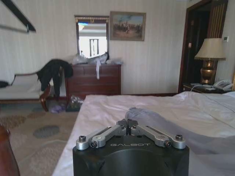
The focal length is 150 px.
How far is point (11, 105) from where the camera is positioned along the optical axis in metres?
3.069

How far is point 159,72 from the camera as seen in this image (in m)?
3.668

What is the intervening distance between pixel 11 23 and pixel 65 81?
172.9cm

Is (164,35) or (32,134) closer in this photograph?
(32,134)

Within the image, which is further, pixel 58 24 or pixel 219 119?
pixel 58 24

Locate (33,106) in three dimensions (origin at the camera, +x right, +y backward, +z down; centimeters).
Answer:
(-180.8, -306.5, 34.8)

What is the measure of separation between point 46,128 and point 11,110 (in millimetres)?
1200

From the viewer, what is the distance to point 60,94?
3.436 m

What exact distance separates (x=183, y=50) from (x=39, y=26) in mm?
3359

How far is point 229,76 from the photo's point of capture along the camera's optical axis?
2238 millimetres

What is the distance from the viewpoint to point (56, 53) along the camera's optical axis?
3.300m

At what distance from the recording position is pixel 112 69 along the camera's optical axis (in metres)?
3.030

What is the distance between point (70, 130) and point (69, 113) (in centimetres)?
66.5

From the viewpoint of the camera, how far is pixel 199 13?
10.571ft

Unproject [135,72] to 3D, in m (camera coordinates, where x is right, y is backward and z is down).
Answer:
(0.423, -3.601, -0.435)

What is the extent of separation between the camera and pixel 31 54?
3250mm
